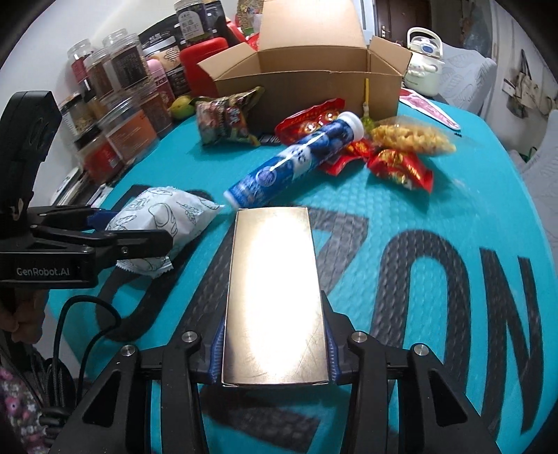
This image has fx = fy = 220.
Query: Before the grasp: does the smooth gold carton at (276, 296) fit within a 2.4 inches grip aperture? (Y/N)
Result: Y
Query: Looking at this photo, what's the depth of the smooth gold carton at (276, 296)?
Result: 94 millimetres, roughly.
